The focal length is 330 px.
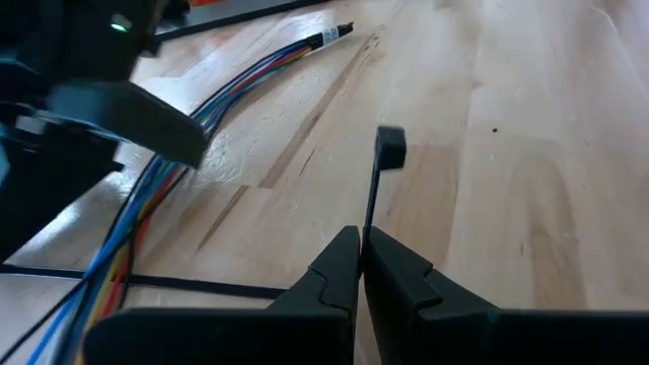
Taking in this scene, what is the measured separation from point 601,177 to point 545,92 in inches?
2.91

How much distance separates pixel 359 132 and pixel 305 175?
0.150 ft

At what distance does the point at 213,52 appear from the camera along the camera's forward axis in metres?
0.359

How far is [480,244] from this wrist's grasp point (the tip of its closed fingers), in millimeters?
54

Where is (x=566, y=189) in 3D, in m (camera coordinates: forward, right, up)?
(0.140, 0.103, -0.002)

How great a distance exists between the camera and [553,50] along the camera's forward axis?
0.227 meters

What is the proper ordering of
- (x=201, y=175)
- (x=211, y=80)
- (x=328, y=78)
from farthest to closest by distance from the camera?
(x=211, y=80)
(x=328, y=78)
(x=201, y=175)

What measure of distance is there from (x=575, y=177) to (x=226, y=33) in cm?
39.2

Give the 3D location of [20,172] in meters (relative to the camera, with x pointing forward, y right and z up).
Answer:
(0.150, -0.142, 0.006)

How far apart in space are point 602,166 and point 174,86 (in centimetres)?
32.4

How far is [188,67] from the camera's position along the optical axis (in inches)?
13.33

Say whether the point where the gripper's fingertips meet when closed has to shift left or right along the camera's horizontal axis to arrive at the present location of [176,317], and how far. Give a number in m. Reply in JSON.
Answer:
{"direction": "left", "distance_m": 0.026}

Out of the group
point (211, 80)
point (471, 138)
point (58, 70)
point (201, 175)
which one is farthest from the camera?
point (211, 80)

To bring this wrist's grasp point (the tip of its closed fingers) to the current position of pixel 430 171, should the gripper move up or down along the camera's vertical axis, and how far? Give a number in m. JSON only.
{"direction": "up", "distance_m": 0.026}

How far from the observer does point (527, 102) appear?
189mm

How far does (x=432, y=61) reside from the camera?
247 mm

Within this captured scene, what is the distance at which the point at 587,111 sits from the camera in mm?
174

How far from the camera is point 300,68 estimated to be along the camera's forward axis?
28.3 centimetres

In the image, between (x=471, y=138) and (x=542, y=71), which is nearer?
(x=471, y=138)

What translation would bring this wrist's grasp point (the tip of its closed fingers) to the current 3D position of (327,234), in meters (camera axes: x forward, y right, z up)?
(0.037, -0.010, -0.003)

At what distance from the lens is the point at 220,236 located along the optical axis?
0.158m

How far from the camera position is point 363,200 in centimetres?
15.8

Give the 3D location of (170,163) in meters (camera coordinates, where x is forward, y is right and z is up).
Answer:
(0.202, -0.096, 0.013)

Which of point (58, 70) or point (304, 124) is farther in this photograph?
point (304, 124)

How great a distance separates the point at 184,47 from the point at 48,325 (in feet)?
1.138

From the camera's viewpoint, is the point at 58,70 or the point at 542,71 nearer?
the point at 58,70
